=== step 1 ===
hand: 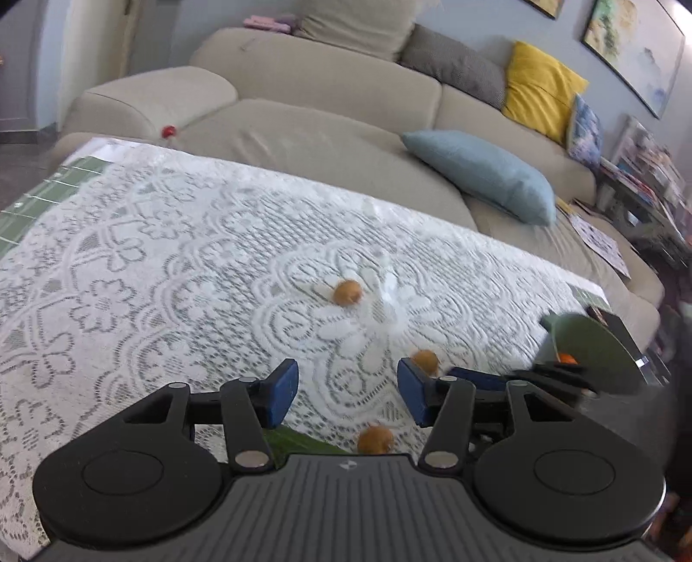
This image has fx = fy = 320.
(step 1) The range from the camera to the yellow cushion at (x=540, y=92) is 104.6 cm.
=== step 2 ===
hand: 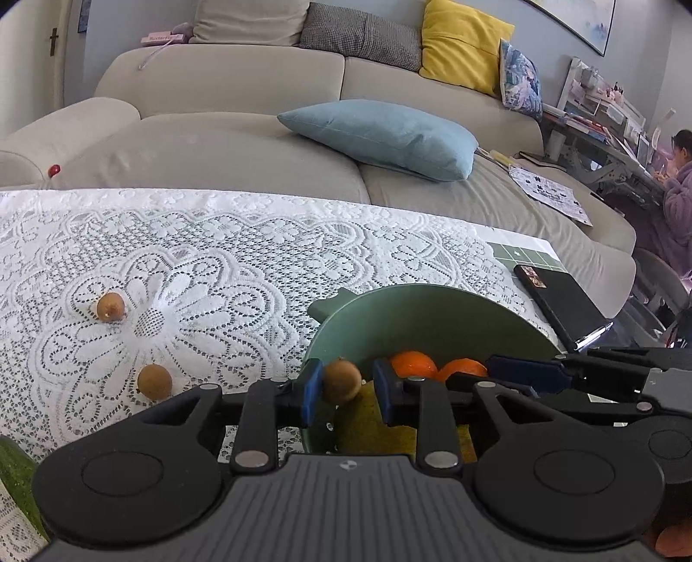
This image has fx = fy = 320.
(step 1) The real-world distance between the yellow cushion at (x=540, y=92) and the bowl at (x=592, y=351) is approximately 131.9 cm.
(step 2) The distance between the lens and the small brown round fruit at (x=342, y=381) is 14.5 cm.
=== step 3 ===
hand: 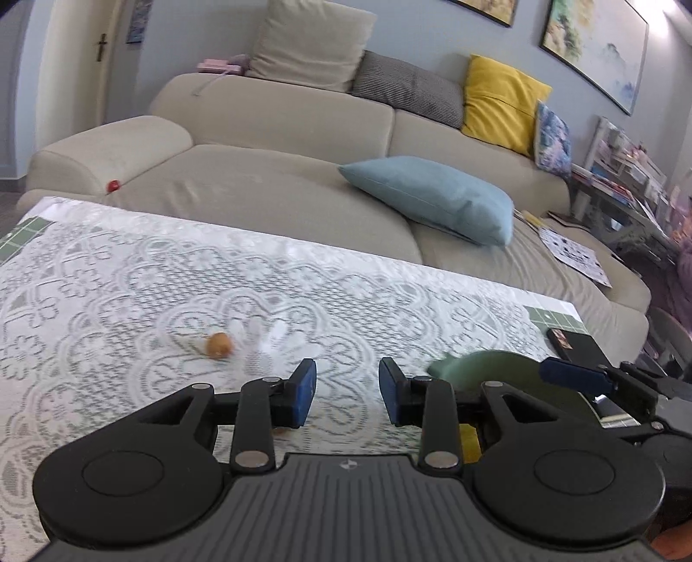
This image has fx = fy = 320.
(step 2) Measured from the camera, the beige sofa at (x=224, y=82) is 91.7 cm away.
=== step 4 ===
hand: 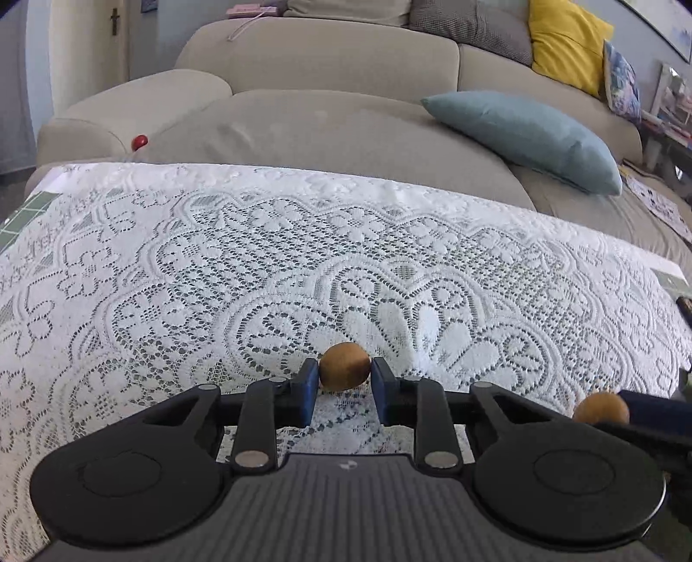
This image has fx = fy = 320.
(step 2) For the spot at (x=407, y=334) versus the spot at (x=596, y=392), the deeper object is the spot at (x=407, y=334).
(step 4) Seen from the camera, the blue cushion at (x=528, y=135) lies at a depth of 50.3 cm.
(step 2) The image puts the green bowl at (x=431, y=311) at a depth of 23.3 cm.
